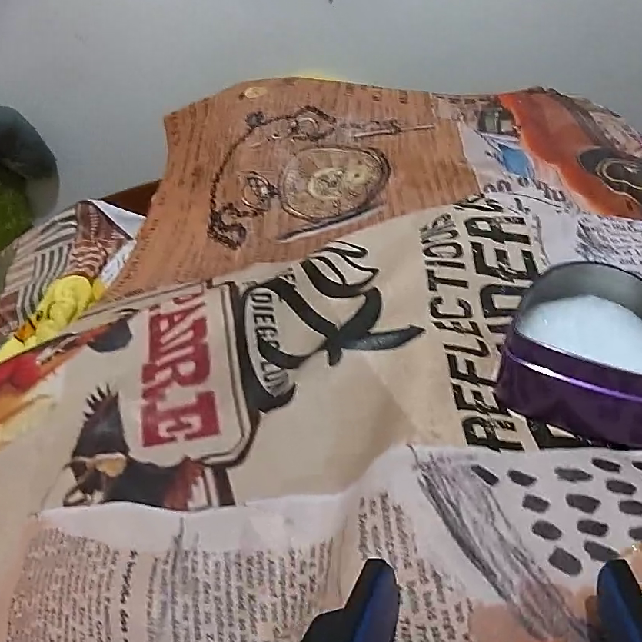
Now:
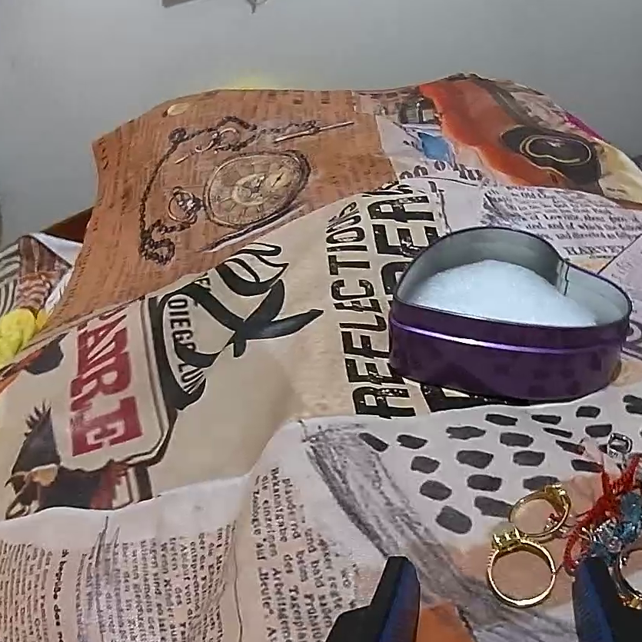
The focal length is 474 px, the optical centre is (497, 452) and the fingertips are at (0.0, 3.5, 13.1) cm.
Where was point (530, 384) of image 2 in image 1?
[631, 431]
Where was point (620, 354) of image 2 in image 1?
out of view
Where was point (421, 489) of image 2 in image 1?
[533, 528]
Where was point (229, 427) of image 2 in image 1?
[321, 438]
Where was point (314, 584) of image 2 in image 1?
[426, 616]
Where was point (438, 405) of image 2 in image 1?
[545, 442]
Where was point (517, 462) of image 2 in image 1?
[622, 510]
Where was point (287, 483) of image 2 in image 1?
[397, 510]
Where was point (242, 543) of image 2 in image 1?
[348, 568]
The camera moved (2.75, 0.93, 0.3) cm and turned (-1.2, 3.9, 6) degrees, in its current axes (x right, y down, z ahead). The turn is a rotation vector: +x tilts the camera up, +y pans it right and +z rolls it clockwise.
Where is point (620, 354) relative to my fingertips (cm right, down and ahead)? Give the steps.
Same point in image 1: out of view, so can't triangulate
Depth by eye: about 19.5 cm
Right of the camera: about 5.2 cm
Down from the camera: about -4.2 cm
From the fingertips = (right, down, depth) - fingertips = (5.2, -4.2, 19.5) - (0.0, 3.5, 13.1) = (5.2, -7.7, 6.4) cm
Between the fingers? no
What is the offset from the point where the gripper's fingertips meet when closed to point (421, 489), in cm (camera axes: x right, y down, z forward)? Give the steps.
Same point in image 1: (533, 528)
Lens distortion: small
With the camera's turn undone = (533, 528) rotated by (1.2, -3.9, -6) degrees = (508, 515)
Shift in x = 508 - 421 = 87 px
Pixels from centre = 508 - 497 = 11 px
Depth = (focal length * move right - pixels from centre * move ahead) / shift = (474 * 2.75 - 11 * 0.3) / 87 = (1303.5 - 3.3) / 87 = 1300.2 / 87 = 14.9 cm
Right of the camera = (x - centre x) * depth / focal length = (421 - 497) * 14.9 / 474 = -2.4 cm
Down from the camera = (y - centre y) * depth / focal length = (489 - 452) * 14.9 / 474 = 1.2 cm
From the fingertips = (right, down, depth) - fingertips = (-2.4, 1.2, 14.9) - (0.0, 3.5, 13.1) = (-2.4, -2.3, 1.8) cm
Between the fingers? no
